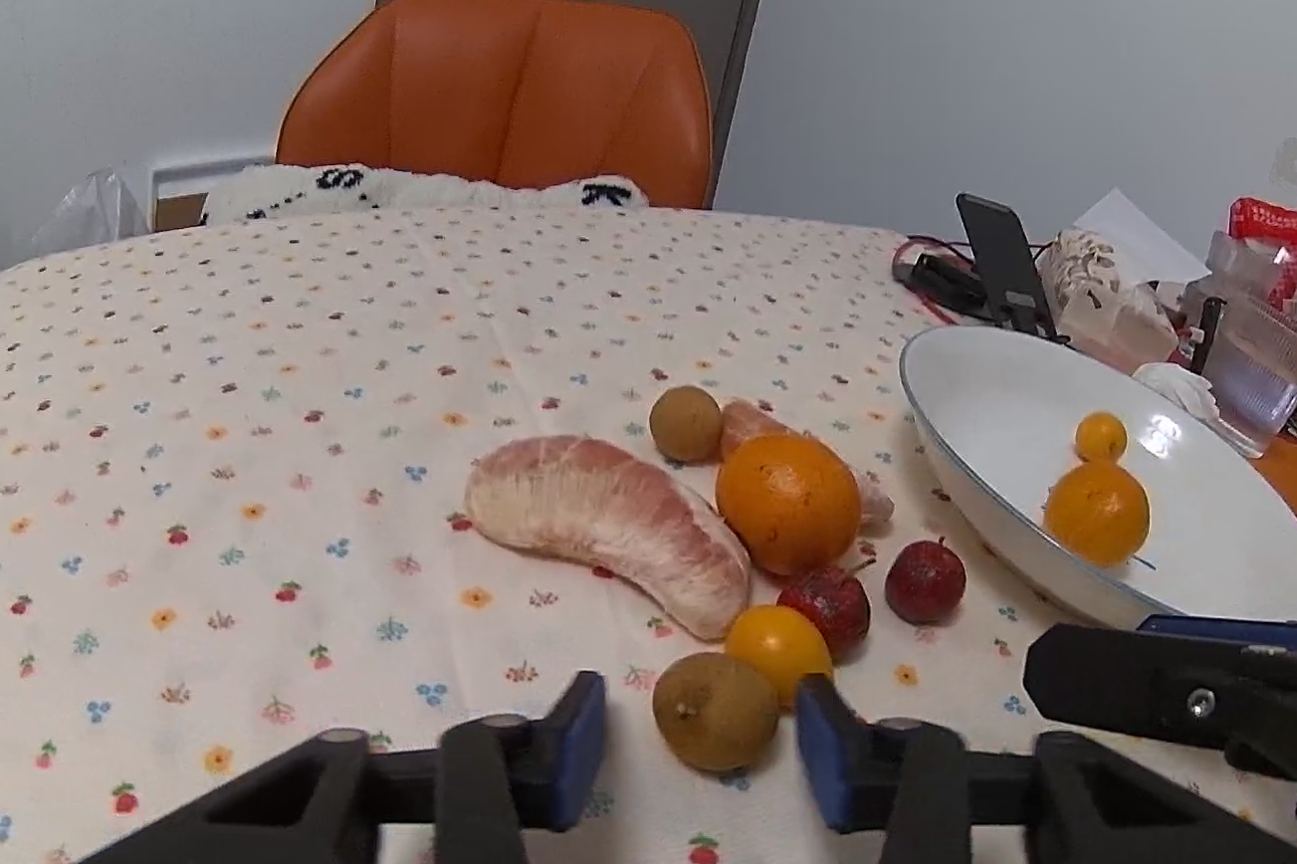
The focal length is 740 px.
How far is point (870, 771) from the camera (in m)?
0.102
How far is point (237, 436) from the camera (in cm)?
21.8
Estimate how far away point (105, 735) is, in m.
0.125
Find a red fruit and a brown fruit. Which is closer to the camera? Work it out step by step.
Red fruit: pixel (925, 584), depth ≈ 21.0 cm
Brown fruit: pixel (715, 710), depth ≈ 15.4 cm
Compare the depths: 15.4 < 21.0
Closer: brown fruit
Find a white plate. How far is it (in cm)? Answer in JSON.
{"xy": [997, 399], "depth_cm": 32.2}
